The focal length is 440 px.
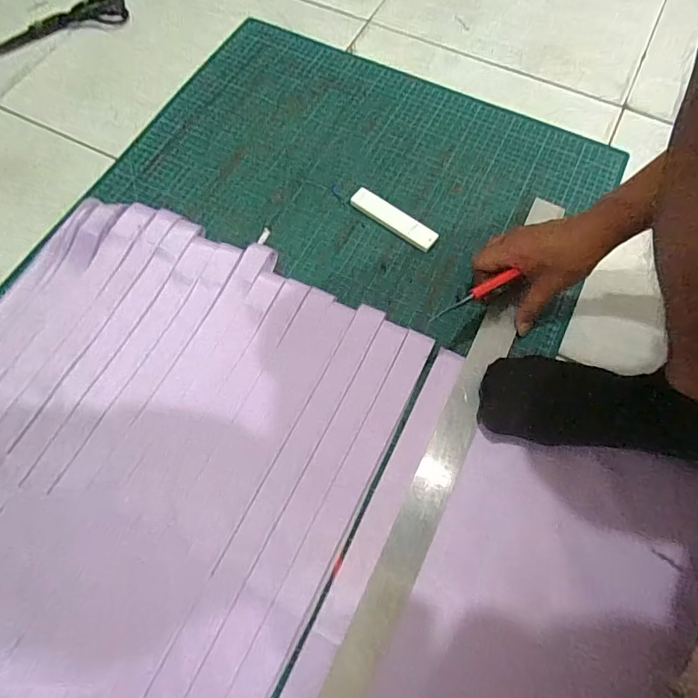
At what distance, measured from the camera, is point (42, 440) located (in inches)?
17.24

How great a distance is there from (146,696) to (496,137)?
71.6cm

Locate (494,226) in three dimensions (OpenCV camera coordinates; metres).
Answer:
(0.178, -0.151, 0.544)

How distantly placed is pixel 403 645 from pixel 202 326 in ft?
1.165

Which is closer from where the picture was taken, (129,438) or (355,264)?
(129,438)

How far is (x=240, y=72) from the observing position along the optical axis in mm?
631

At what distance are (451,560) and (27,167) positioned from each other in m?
0.701

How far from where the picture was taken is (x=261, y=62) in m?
0.639

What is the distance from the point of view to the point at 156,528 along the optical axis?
416 millimetres

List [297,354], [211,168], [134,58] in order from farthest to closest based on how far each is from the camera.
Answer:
[134,58], [211,168], [297,354]

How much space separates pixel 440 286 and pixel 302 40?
45.0 cm

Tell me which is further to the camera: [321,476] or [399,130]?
[399,130]

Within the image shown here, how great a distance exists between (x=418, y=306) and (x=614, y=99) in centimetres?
45.1

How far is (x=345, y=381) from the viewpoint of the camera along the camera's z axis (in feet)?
1.534

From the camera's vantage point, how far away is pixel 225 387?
0.455 metres

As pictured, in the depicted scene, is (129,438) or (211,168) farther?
(211,168)

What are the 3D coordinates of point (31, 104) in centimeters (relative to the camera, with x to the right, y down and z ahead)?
(-44.2, -34.1, 61.8)

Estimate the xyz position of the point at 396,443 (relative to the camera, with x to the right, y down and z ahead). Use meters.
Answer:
(0.049, 0.097, 0.455)

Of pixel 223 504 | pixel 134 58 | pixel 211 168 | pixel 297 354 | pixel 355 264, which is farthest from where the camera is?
pixel 134 58

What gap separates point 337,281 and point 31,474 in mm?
363

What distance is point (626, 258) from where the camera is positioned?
0.518 metres

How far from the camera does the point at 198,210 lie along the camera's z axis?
555mm

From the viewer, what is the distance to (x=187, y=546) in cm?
41.2
